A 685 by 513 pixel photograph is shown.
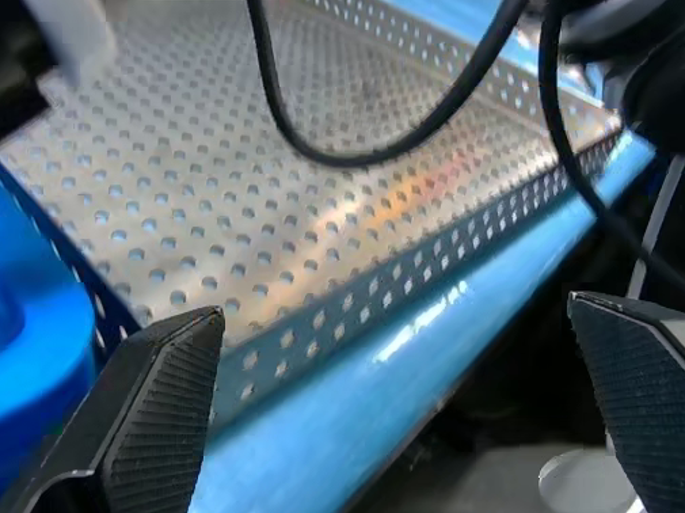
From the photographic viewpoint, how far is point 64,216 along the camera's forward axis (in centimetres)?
25.2

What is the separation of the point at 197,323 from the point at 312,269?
169mm

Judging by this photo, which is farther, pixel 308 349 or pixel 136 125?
pixel 136 125

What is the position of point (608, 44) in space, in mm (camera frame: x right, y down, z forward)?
(96, -77, 189)

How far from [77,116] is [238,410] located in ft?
0.705

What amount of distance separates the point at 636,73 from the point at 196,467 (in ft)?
0.662

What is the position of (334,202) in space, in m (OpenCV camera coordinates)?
(-0.005, -0.031, 0.309)

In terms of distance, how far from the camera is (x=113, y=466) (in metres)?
0.063

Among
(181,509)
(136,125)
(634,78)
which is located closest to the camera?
(181,509)

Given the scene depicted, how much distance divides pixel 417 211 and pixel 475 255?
4.3 cm

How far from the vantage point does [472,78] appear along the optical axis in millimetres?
158

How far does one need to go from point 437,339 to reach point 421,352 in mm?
13

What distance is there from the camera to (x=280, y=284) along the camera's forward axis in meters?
0.250

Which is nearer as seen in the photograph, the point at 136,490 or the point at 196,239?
the point at 136,490

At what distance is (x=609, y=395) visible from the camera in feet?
0.301

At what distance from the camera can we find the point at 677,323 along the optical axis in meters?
0.079

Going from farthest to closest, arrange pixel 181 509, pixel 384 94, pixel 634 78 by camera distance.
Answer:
pixel 384 94 > pixel 634 78 > pixel 181 509

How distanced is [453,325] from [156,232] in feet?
0.495

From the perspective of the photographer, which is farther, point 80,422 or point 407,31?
point 407,31

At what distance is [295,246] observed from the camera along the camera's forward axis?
0.273 m

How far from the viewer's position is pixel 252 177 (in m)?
0.311

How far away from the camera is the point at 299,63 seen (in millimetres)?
450

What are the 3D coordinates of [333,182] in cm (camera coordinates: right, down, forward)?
(-0.6, -4.5, 32.4)
